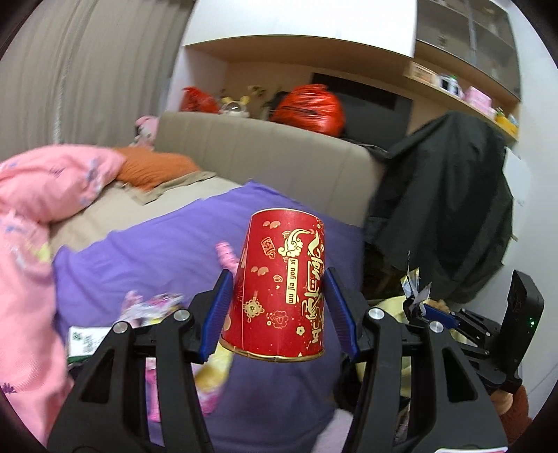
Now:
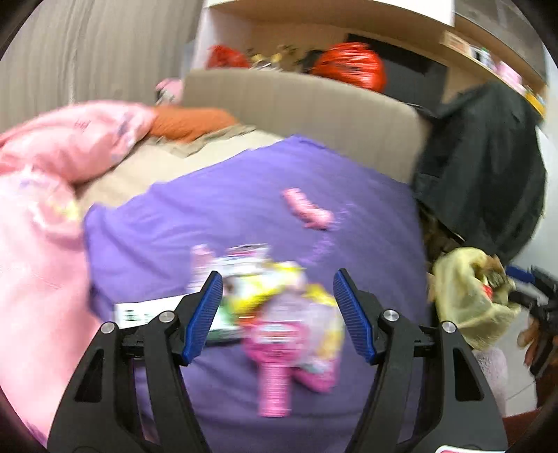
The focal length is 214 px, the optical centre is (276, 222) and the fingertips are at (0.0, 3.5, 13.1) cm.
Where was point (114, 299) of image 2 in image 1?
[71, 323]
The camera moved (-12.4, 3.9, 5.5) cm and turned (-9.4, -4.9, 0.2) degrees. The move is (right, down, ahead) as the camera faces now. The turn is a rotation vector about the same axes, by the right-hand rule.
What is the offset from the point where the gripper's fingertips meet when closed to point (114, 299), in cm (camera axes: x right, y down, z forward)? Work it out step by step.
Match in image 1: (71, 323)
Lens distortion: too large to triangulate
Depth: about 20.3 cm
Right of the camera: about -20.8 cm
Down from the camera: about 9.9 cm
Offset = (right, down, depth) - fingertips = (-20.8, 9.9, 20.3) - (0.0, 3.5, 13.1) = (-20.8, 6.4, 7.2) cm
Between the fingers? no
